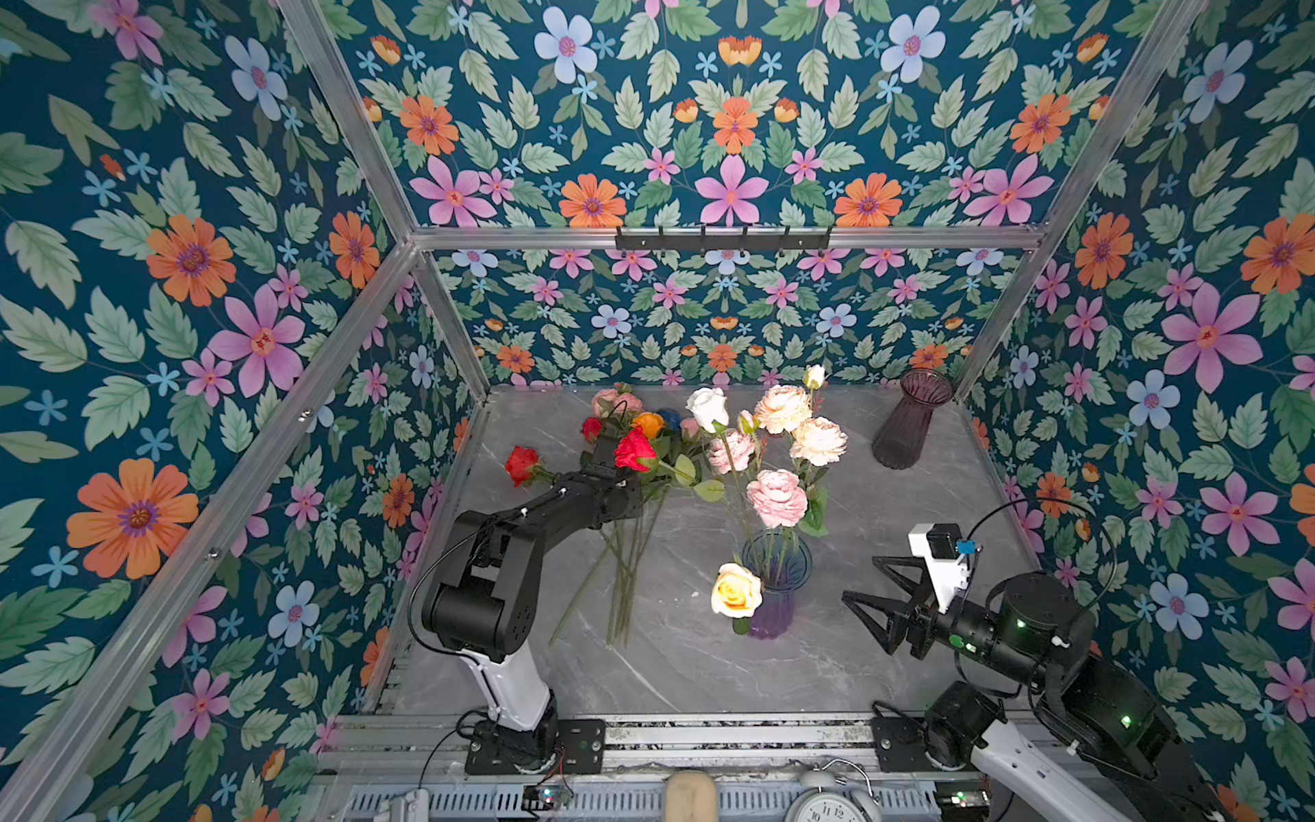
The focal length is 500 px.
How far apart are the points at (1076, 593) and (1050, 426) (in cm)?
30.8
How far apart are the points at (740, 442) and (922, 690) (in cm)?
51.6
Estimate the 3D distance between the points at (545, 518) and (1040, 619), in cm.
50.0
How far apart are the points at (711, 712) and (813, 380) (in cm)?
54.6
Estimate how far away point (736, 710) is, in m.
0.796
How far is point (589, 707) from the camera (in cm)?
79.1
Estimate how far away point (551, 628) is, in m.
0.864
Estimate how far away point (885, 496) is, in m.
1.042
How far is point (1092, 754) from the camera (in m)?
0.446
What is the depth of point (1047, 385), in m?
0.972
